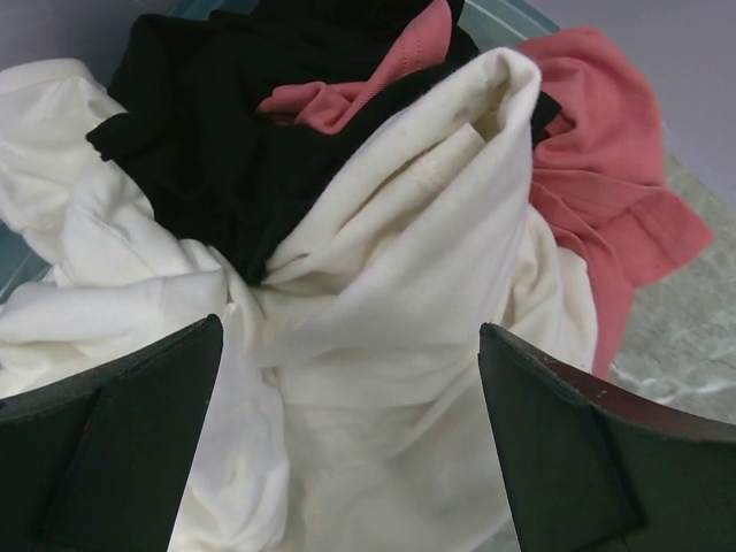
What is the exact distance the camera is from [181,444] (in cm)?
11.8

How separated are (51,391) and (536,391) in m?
0.100

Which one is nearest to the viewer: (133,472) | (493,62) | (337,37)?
(133,472)

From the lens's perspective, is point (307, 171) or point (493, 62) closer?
point (493, 62)

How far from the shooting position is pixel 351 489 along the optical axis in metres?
0.228

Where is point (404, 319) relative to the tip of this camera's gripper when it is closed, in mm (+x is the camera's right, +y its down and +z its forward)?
(19, -4, 2)

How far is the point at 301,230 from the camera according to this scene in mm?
163

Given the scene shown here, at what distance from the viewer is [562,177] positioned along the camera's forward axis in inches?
8.72

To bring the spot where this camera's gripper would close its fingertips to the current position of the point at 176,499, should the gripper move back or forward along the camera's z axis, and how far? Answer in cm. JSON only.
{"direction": "back", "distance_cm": 3.3}

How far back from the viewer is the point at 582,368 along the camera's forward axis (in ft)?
0.638

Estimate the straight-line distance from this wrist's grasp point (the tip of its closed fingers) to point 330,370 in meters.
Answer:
0.052

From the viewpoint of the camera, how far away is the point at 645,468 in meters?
0.060

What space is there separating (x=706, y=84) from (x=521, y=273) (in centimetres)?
22.5

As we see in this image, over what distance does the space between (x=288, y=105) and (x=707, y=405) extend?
0.336 m

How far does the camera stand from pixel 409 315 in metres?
0.151

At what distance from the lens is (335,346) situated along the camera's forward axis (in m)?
0.169

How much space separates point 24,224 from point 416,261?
0.164 metres

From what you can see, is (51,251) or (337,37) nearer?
(51,251)

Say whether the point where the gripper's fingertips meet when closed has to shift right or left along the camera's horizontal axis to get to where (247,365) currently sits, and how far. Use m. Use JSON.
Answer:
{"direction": "left", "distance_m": 0.041}

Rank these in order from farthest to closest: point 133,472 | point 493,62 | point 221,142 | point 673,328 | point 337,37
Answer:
point 673,328 → point 337,37 → point 221,142 → point 493,62 → point 133,472

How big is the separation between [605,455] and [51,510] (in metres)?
0.088

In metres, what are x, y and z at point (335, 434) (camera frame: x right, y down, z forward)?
(-0.016, 0.079, 0.228)

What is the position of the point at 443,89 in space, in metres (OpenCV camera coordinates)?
(0.022, -0.055, 0.129)

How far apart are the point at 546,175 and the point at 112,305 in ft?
0.673

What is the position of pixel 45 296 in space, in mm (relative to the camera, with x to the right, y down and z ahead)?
(-123, 7, 171)

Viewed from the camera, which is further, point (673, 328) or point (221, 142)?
point (673, 328)

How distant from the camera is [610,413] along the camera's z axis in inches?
2.97
